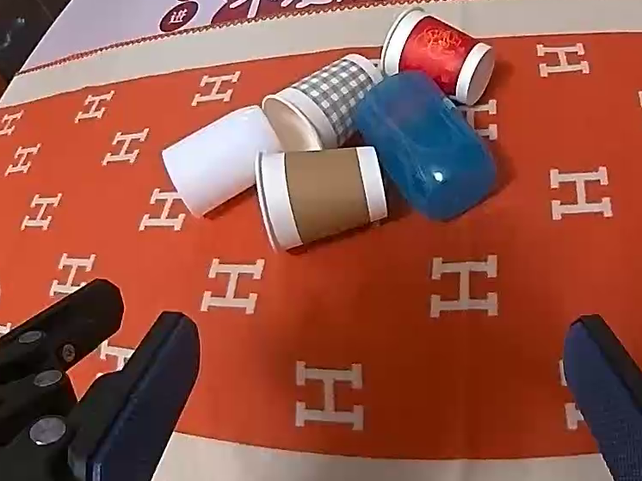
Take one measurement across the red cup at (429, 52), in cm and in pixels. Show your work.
Physical size: about 9.3 cm
Edge pixels: (386, 35), (490, 77)
Apparent size = sqrt((490 - 386)^2 + (77 - 35)^2) = 112 px
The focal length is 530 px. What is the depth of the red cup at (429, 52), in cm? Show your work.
Depth = focal length * physical size / apparent size = 530 * 9.3 / 112 = 44.0 cm
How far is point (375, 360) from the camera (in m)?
0.340
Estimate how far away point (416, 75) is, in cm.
40.1
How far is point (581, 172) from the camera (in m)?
0.393
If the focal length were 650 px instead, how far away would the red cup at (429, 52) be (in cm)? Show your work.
Depth = focal length * physical size / apparent size = 650 * 9.3 / 112 = 54.0 cm
